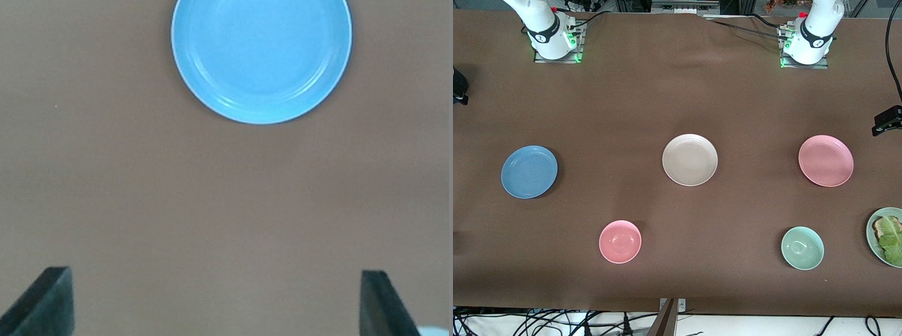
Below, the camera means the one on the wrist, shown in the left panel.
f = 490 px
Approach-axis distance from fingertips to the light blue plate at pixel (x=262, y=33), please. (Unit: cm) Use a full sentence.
Measured along the approach axis, the fingertips are short of the light blue plate at pixel (x=262, y=33) by 40.9 cm.
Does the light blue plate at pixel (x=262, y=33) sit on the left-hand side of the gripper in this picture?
Nope.
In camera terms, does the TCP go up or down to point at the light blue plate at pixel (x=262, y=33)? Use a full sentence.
To point straight at the light blue plate at pixel (x=262, y=33), the robot's hand shifts in its camera picture up.
